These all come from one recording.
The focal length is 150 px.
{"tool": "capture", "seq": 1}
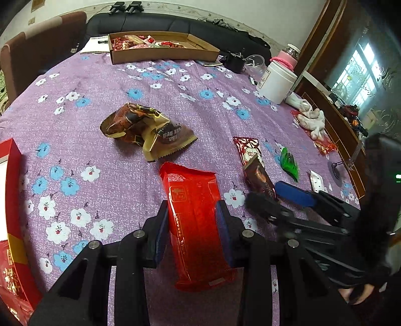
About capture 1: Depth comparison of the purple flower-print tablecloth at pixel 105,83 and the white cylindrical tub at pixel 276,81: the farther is the white cylindrical tub.
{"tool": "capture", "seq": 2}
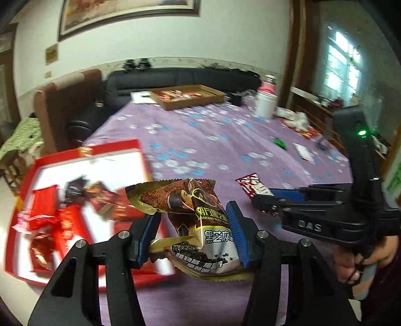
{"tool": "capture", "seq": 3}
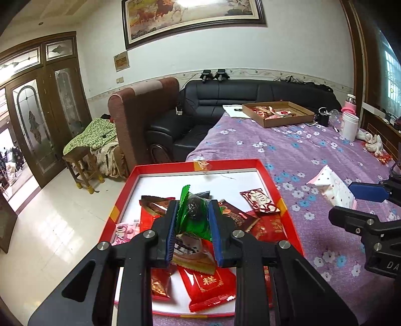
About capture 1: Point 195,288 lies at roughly 8.6 centimeters from the camera.
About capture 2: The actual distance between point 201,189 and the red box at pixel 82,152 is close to 26.9 centimeters.
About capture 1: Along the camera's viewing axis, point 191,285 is 8.5 centimeters out.
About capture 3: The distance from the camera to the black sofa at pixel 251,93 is 133.8 centimeters.
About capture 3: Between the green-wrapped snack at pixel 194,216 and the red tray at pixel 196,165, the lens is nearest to the green-wrapped snack.
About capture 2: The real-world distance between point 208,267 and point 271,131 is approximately 49.6 centimeters.
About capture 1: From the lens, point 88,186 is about 11.9 centimeters away.
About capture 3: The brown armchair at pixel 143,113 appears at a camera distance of 126.3 centimeters.
